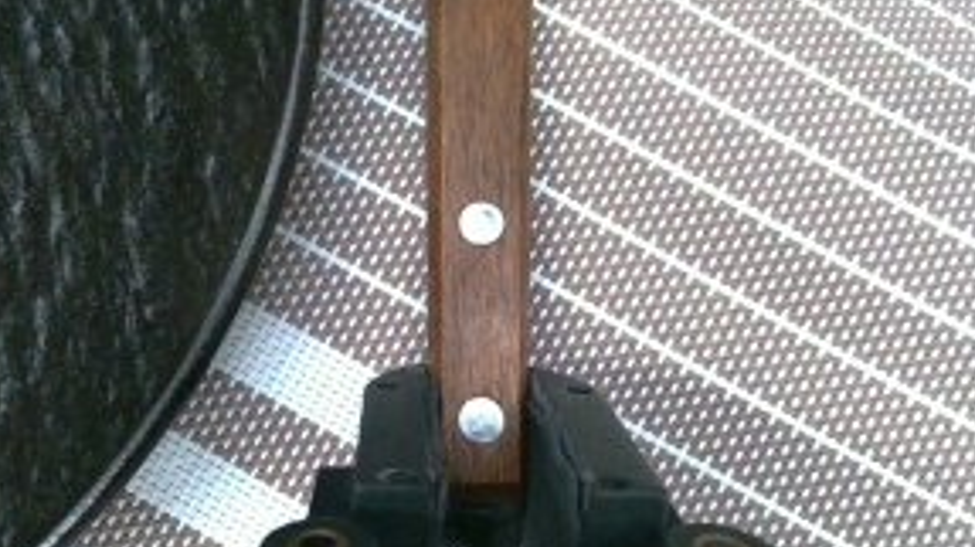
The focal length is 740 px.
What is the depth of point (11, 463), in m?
0.094
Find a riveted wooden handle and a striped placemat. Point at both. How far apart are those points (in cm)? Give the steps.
Riveted wooden handle: at (467, 100), depth ≈ 8.7 cm
Striped placemat: at (830, 134), depth ≈ 11.7 cm
Gap in the image plane ≈ 6.1 cm
Depth gap = 11.7 − 8.7 = 3.0 cm
Straight-line distance = √(gap in the image plane² + depth gap²) = √(6.1² + 3.0²) = 6.8 cm
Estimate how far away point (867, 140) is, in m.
0.117
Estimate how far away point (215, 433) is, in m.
0.115
